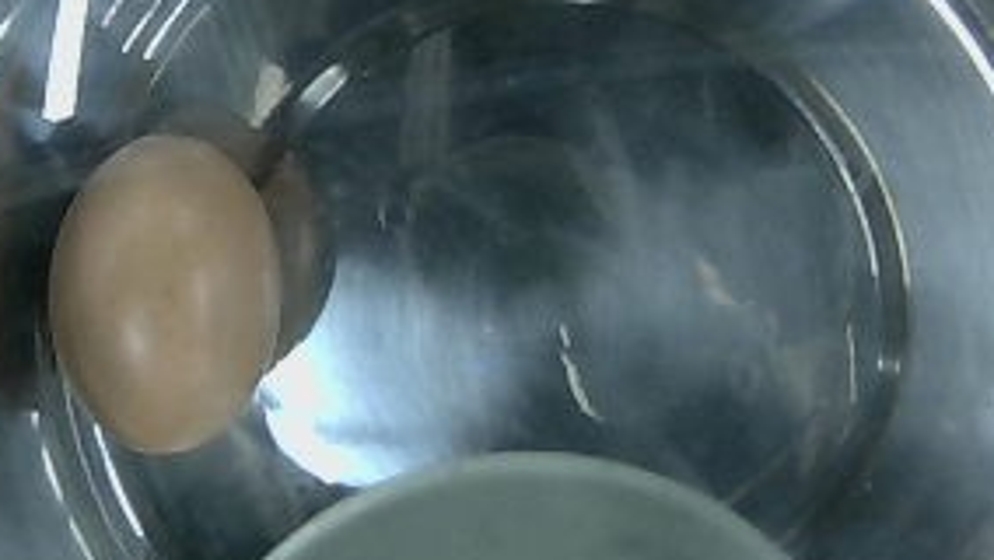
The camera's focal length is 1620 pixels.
If the photo were rotated a quarter turn clockwise, would the brown egg at (166, 250) end up nearer the bottom or top?
Answer:
Top.
Which edge should a side-to-side scan start from, left or right, if the brown egg at (166, 250) is meant to come ahead of the lid?
Answer:
Left.
To tow the lid closer to the centre of the photo, which side of it should the rope be tied to, left or right?
Answer:
Left.
